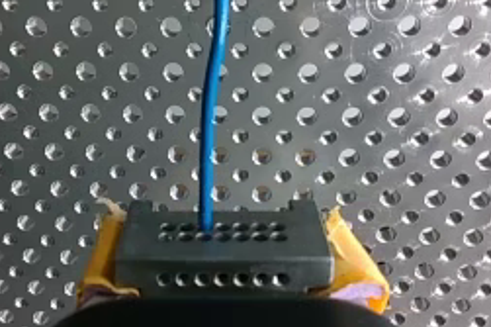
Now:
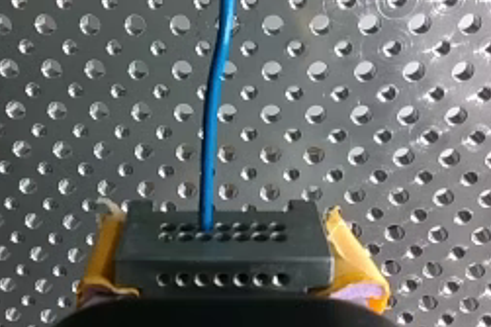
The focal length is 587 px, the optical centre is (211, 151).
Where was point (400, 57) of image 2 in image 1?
[390, 59]
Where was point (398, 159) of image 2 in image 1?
[389, 161]
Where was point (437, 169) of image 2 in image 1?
[427, 170]
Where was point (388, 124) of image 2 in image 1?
[379, 126]
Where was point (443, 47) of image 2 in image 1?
[433, 49]
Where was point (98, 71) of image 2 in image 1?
[89, 73]
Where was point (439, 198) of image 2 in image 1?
[430, 200]
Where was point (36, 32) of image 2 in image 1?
[27, 34]
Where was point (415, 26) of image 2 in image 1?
[405, 28]
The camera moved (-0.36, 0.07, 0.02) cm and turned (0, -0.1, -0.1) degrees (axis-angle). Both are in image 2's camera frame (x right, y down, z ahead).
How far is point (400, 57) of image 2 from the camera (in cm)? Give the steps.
Match in image 1: (390, 59)
Lens distortion: small
Corrected for the turn = (390, 59) rotated by (0, 0.1, 0.1) degrees = (391, 59)
Disparity in x = 391 - 400 = -9 px, too small to triangulate
Estimated depth ≈ 25.1 cm
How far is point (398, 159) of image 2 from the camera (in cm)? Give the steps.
Match in image 1: (389, 161)
Lens distortion: small
Corrected for the turn = (389, 161) rotated by (0, 0.1, 0.1) degrees = (390, 161)
Disparity in x = 390 - 398 = -8 px, too small to triangulate
Estimated depth ≈ 27.3 cm
